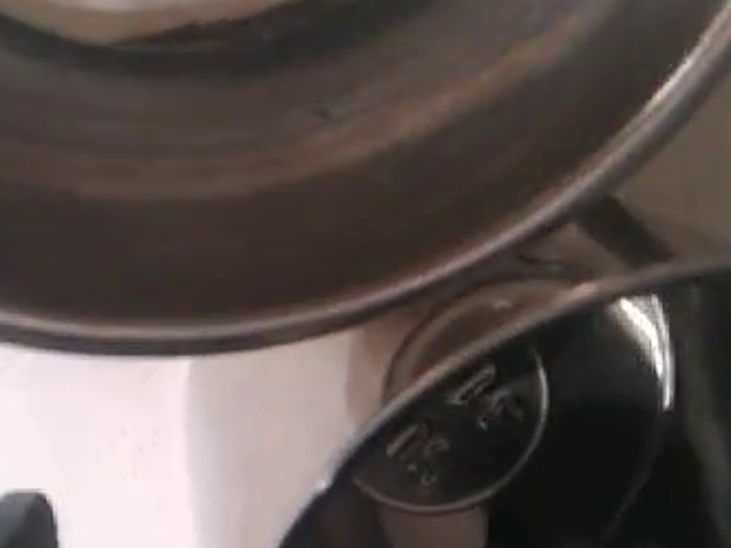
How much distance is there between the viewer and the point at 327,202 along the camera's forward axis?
10.4cm

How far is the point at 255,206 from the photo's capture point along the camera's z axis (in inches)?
4.05

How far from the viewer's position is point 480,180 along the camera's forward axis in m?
0.104

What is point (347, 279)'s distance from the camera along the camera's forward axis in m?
0.100

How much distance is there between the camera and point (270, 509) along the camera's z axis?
16.9 centimetres

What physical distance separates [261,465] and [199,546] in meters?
0.016

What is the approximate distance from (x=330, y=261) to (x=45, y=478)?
0.266 feet

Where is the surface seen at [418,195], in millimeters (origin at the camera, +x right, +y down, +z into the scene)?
(5, -7, 104)

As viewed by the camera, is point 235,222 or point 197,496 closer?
point 235,222

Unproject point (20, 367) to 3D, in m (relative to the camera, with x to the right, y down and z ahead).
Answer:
(-0.051, 0.014, 0.156)

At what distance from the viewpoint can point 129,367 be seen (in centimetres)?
16.0

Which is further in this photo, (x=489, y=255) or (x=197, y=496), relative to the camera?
(x=197, y=496)

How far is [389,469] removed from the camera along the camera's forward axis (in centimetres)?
17.0

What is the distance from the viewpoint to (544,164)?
103 mm

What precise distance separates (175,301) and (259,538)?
3.29 inches

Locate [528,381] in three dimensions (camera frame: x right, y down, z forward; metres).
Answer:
(0.025, 0.017, 0.172)

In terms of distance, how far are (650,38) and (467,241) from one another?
0.99 inches

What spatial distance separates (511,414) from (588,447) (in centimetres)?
1.4

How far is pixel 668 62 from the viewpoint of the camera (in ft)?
0.338
